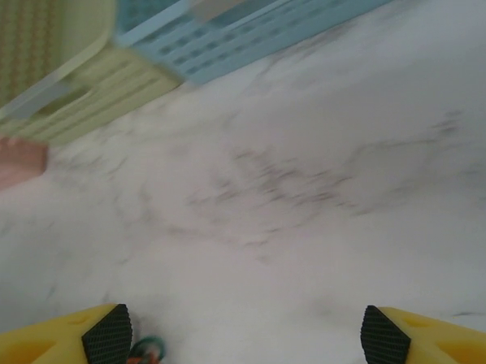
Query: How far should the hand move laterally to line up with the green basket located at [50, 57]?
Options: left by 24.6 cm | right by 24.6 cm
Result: left by 24.6 cm
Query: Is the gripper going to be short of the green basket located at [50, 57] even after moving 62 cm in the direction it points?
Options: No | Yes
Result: No
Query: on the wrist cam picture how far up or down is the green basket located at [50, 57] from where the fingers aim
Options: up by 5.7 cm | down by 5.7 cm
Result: up by 5.7 cm
